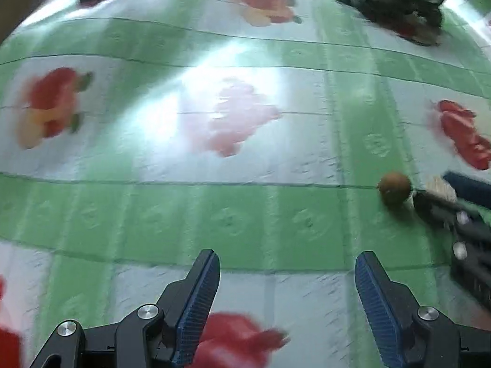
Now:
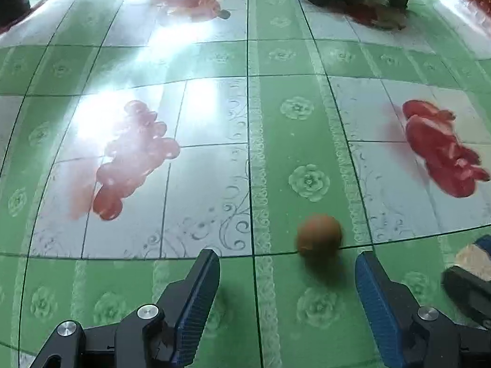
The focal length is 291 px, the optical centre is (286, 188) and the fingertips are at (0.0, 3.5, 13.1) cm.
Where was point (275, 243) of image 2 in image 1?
[358, 180]
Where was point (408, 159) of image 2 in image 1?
[442, 139]
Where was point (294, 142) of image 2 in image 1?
[364, 118]
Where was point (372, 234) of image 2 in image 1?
[420, 183]
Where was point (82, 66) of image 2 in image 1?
[180, 44]
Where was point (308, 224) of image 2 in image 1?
[389, 174]
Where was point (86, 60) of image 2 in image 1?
[183, 39]
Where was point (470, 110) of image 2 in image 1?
[488, 113]
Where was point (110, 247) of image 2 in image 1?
[228, 175]
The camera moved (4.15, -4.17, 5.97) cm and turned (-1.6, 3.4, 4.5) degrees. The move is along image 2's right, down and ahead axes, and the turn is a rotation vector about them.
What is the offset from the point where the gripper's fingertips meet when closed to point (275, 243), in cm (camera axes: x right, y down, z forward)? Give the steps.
In image 1: (358, 180)
Lens distortion: small
With the camera's turn undone = (358, 180) rotated by (1.6, -3.4, -4.5) degrees = (339, 167)
Parallax in y = 167 - 243 = -76 px
Pixels from centre = 167 - 188 = -21 px
Depth = (focal length × move down - pixels from centre × move ahead) / parallax = (291 × (-4.17) - (-21) × 5.97) / (-76) = (-1213.47 - (-125.37)) / (-76) = -1088.1 / (-76) = 14.3 cm
Right of the camera = (x - centre x) × depth / focal length = (275 - 286) × 14.3 / 291 = -0.5 cm
Down from the camera = (y - centre y) × depth / focal length = (243 - 188) × 14.3 / 291 = 2.7 cm
From the fingertips = (right, down, depth) - fingertips = (-0.5, 2.7, 14.3) - (0.0, 3.5, 13.1) = (-0.5, -0.8, 1.2) cm
Between the fingers? maybe
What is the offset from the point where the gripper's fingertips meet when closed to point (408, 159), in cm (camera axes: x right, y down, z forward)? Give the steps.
In image 1: (442, 139)
Lens distortion: too large to triangulate
Depth by eye ≈ 17.9 cm
Right of the camera ≈ 8.0 cm
Down from the camera ≈ -1.9 cm
From the fingertips = (right, down, depth) - fingertips = (8.0, -1.9, 17.9) - (0.0, 3.5, 13.1) = (8.0, -5.4, 4.8) cm
Between the fingers? no
